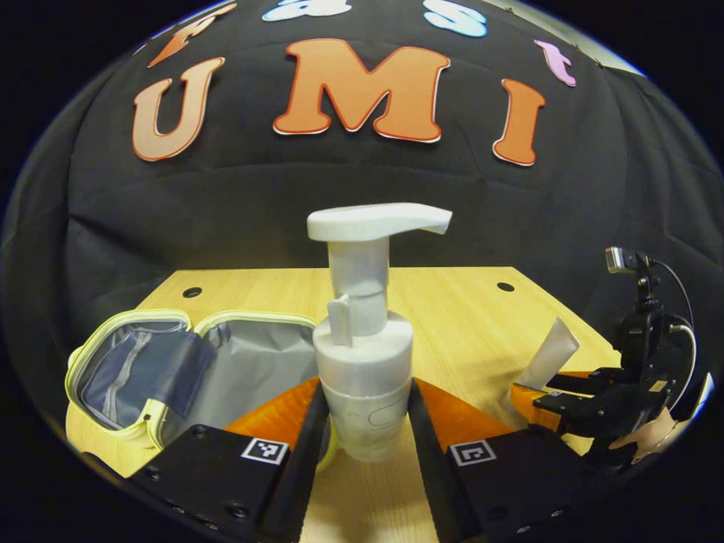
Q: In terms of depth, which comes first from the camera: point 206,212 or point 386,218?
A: Point 386,218.
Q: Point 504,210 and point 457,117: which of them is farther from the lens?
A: Point 504,210.
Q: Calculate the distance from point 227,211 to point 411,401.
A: 0.625 m.
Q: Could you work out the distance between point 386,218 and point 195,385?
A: 0.388 m.
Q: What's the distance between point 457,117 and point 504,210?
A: 0.343 m.
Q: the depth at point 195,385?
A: 0.276 m.
